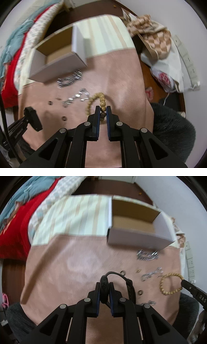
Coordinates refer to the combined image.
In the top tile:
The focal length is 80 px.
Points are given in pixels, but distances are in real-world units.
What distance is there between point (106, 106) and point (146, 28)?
62.0cm

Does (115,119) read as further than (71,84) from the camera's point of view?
No

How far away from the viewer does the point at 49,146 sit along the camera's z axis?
4.1 centimetres

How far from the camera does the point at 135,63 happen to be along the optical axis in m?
0.185

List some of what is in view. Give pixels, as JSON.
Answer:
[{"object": "bead bracelet", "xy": [102, 103]}]

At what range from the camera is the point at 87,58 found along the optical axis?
0.209 meters

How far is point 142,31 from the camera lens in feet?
1.349

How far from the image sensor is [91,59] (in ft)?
0.676

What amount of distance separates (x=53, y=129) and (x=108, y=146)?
0.556ft

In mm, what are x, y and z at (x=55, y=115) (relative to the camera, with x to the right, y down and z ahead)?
(-137, 83, 194)

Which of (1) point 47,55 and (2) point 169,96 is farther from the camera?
(2) point 169,96

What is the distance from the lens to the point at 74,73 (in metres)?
0.206

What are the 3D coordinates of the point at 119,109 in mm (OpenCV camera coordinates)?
(36, 48, 172)

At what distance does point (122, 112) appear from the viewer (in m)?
0.169

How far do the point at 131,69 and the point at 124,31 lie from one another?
0.137 metres

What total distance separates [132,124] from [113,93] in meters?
0.084

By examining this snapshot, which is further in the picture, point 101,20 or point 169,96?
point 169,96

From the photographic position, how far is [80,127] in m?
0.069
